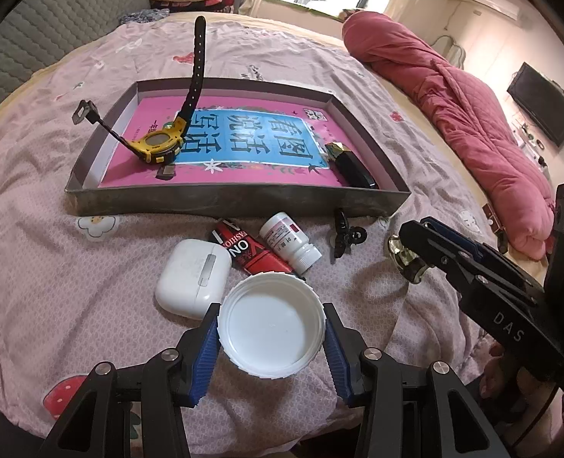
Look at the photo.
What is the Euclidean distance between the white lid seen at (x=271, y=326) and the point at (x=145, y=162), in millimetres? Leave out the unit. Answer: 173
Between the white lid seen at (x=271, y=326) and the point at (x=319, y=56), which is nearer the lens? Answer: white lid seen at (x=271, y=326)
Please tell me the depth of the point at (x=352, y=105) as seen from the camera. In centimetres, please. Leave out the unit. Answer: 41.2
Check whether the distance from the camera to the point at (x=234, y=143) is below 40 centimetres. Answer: yes
